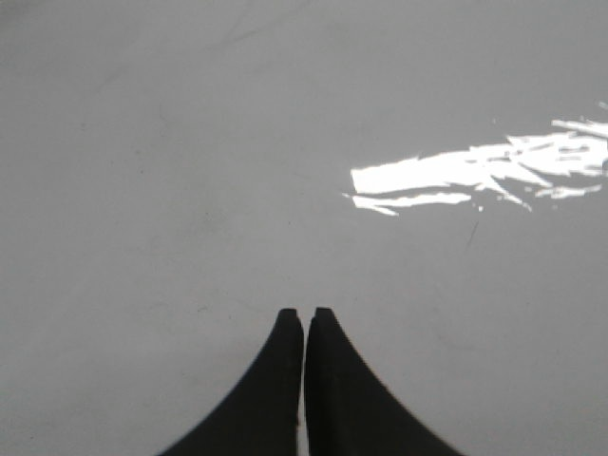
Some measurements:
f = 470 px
Between pixel (293, 349) and pixel (87, 143), how much farther out is the latter, in m? Round it. Use a full sentence.
Along the viewing axis, pixel (87, 143) lies beyond pixel (293, 349) by 0.18 metres.
Give me the direct distance from pixel (137, 387) to pixel (293, 349). Measure in m. Round it. Use a full sentence.
Measured in 3D, the distance from pixel (137, 387) to pixel (293, 349) is 0.16 metres.
Please tell me the depth of pixel (137, 387) as seen from the camera. Measure in m. Round it. Tell me briefly.
Looking through the camera, pixel (137, 387) is about 0.22 metres away.
